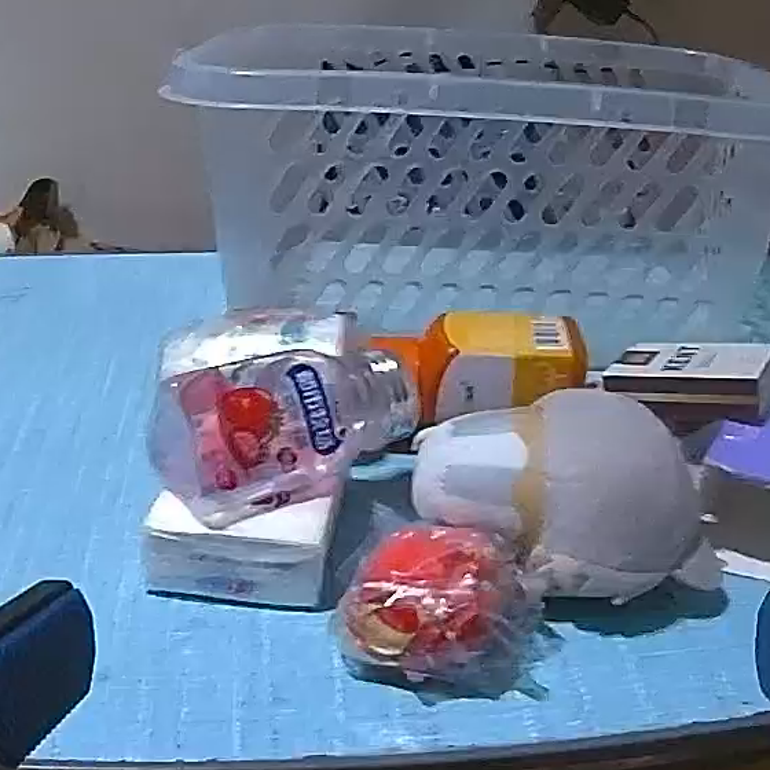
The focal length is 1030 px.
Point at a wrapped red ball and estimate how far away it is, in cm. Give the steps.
Position in the image: (431, 605)
Opposite edges: (344, 592), (535, 619)
Apparent size = √((535 - 344)² + (619 - 592)²) = 193 px
Physical size ≈ 5.2 cm
Distance = focal length × physical size / apparent size = 1030 × 5.2 / 193 = 27.8 cm
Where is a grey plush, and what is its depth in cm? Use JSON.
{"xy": [576, 487], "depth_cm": 28.0}
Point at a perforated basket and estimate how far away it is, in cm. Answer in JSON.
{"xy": [494, 191], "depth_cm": 41.0}
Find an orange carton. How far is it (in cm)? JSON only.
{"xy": [513, 358], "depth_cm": 35.4}
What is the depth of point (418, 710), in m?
0.26
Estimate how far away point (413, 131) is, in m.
0.40
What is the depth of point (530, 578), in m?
0.28
